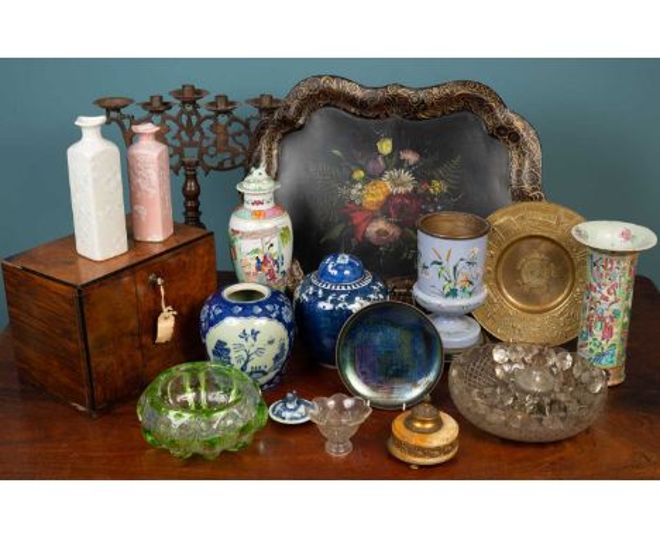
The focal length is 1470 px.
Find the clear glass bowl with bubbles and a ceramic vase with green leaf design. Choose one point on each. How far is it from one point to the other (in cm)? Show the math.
Clear glass bowl with bubbles: pixel (528, 390), depth: about 256.9 cm
Ceramic vase with green leaf design: pixel (451, 273), depth: about 265.8 cm
Gap across the image: about 24.0 cm
Depth gap = 265.8 - 256.9 = 8.9 cm
Straight-line distance = sqrt(gap across the image^2 + depth gap^2) = sqrt(24.0^2 + 8.9^2) = 25.6 cm
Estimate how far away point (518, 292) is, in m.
2.78
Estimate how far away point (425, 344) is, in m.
2.62
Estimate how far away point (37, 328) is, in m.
2.60
